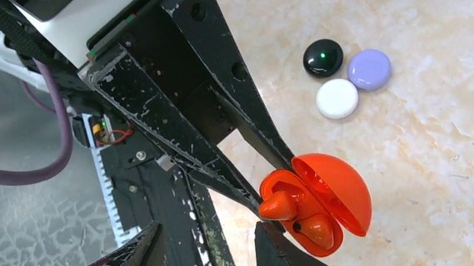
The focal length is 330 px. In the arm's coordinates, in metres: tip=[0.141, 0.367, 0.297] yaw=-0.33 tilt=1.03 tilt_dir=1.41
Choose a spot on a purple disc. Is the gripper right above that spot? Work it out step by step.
Purple disc: at (368, 68)
Going straight down, the gripper lands at: (272, 227)
Error right in the picture ≈ 0.121 m
Error up in the picture ≈ 0.188 m
Picture right, in the arm's axes = (cos(yaw), sin(yaw)) = (cos(-0.33), sin(-0.33)) = (0.946, -0.324)
Picture up, in the arm's axes = (-sin(yaw), cos(yaw)) = (0.324, 0.946)
Move = error right * picture right + error up * picture up = 0.121 * (0.946, -0.324) + 0.188 * (0.324, 0.946) = (0.175, 0.139) m
Target = tip + move = (0.141, 0.367) + (0.175, 0.139) = (0.316, 0.506) m
Distance to move = sqrt(0.175^2 + 0.139^2) = 0.223 m
Lined up (within 0.02 m)? 0.223 >= 0.02, so no
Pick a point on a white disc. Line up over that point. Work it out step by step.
White disc: at (337, 96)
Going straight down, the gripper lands at: (272, 227)
Error right in the picture ≈ 0.083 m
Error up in the picture ≈ 0.158 m
Picture right, in the arm's axes = (cos(yaw), sin(yaw)) = (cos(-0.33), sin(-0.33)) = (0.946, -0.324)
Picture up, in the arm's axes = (-sin(yaw), cos(yaw)) = (0.324, 0.946)
Move = error right * picture right + error up * picture up = 0.083 * (0.946, -0.324) + 0.158 * (0.324, 0.946) = (0.130, 0.123) m
Target = tip + move = (0.141, 0.367) + (0.130, 0.123) = (0.271, 0.490) m
Distance to move = sqrt(0.130^2 + 0.123^2) = 0.179 m
Lined up before the move (within 0.02 m)? 0.179 >= 0.02, so no
